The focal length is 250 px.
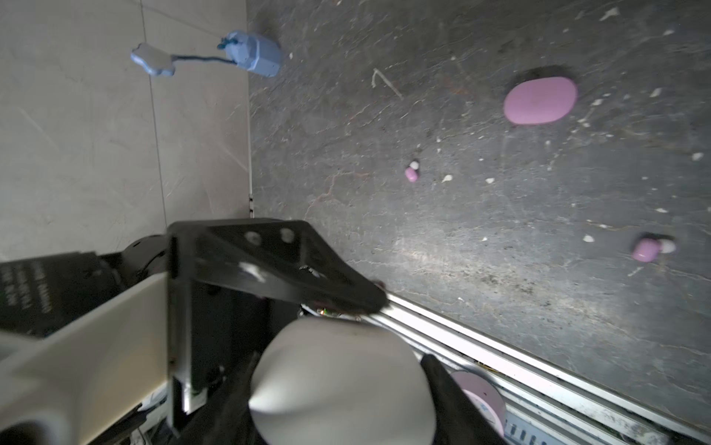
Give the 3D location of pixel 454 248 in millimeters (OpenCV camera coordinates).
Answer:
(162, 34, 356)

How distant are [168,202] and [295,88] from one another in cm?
38.7

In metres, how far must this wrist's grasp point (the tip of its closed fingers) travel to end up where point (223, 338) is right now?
0.062

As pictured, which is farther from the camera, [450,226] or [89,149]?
[89,149]

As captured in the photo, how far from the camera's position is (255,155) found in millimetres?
618

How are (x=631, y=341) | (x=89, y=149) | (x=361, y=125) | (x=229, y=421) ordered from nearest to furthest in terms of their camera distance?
(x=229, y=421), (x=631, y=341), (x=361, y=125), (x=89, y=149)

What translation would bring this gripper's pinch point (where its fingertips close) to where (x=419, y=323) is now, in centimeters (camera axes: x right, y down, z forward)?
(13.1, 10.5, 31.6)

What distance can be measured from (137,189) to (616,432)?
84.6 cm

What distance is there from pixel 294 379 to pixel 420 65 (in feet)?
1.273

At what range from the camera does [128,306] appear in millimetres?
102

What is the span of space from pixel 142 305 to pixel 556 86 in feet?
1.207

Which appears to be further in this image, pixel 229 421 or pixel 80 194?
pixel 80 194

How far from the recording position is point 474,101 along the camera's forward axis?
313 mm

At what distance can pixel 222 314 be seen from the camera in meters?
0.119

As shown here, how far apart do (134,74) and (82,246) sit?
333mm

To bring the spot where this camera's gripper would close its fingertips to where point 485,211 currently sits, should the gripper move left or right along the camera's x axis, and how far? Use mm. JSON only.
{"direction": "right", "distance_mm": 190}

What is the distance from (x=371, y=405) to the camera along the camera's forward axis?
2.81 inches

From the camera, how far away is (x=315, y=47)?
0.451m

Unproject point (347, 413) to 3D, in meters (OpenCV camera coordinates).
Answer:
(0.002, 0.050, 0.070)

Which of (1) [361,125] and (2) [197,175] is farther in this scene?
(2) [197,175]

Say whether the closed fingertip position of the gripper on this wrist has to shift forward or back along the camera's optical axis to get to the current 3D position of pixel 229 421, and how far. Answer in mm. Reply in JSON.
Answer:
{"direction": "back", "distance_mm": 26}

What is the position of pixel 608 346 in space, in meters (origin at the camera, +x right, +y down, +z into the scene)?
(0.294, 0.127, 0.272)

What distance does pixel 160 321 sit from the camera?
0.387ft

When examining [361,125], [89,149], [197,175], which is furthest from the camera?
[197,175]

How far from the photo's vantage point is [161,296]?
11.8cm

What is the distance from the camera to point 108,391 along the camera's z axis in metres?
0.093

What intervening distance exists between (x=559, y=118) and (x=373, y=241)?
0.283m
